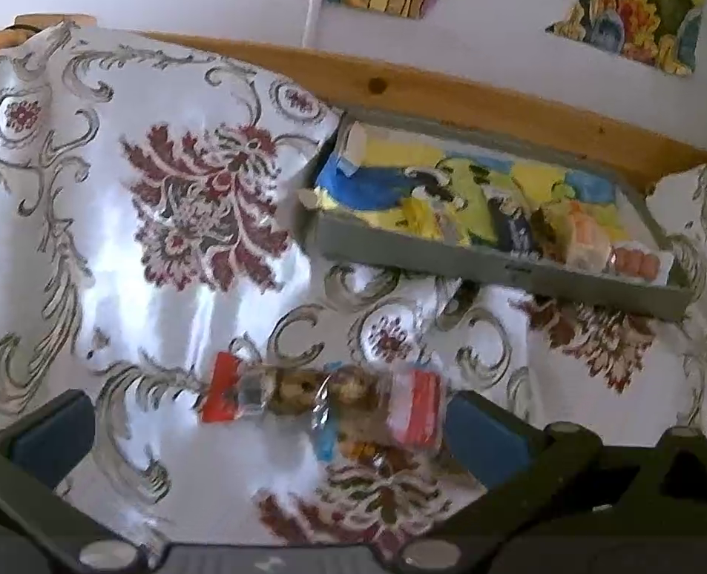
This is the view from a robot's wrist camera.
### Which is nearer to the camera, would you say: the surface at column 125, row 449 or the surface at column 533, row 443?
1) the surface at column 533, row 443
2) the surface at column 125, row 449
1

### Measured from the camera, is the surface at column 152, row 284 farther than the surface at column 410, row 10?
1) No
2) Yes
1

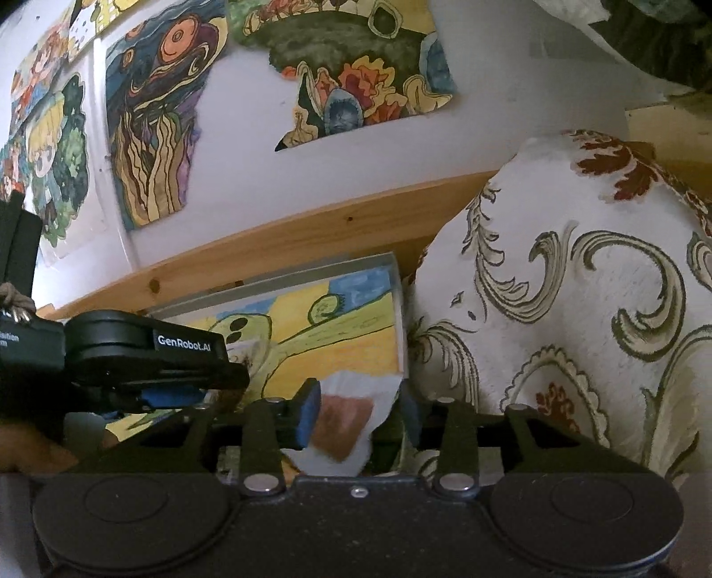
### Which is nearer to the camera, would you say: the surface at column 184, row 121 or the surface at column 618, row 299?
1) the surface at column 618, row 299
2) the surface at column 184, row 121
1

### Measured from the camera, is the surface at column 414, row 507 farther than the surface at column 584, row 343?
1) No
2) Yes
1

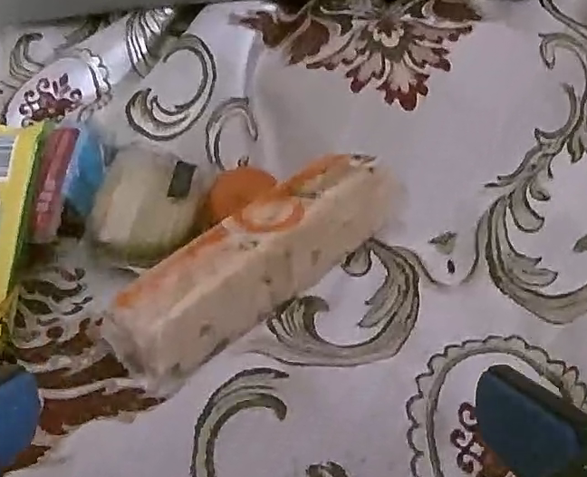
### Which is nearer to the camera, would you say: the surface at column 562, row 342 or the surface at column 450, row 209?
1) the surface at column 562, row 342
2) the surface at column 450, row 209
1

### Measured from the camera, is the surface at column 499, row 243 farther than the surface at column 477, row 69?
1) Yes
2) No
2

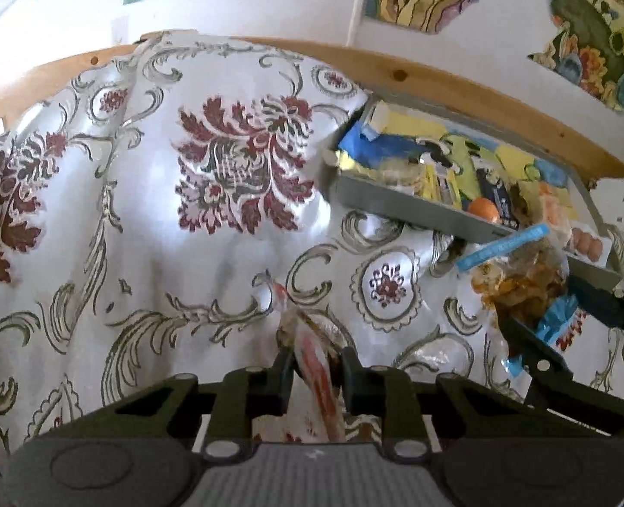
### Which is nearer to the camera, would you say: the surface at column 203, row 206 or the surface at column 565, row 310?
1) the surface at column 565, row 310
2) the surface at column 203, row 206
1

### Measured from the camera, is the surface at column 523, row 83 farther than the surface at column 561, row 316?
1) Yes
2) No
1

